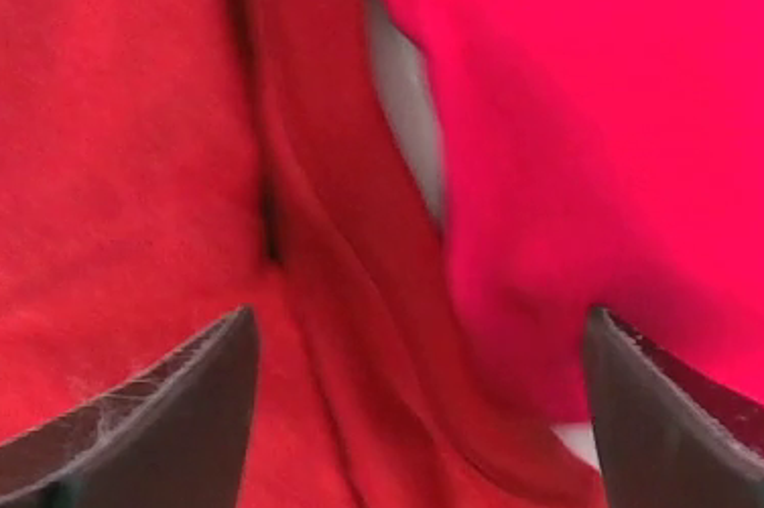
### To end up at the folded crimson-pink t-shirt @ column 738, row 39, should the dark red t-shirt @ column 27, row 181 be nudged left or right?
Right.

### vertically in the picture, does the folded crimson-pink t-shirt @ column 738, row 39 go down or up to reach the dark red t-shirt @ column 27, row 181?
Down.

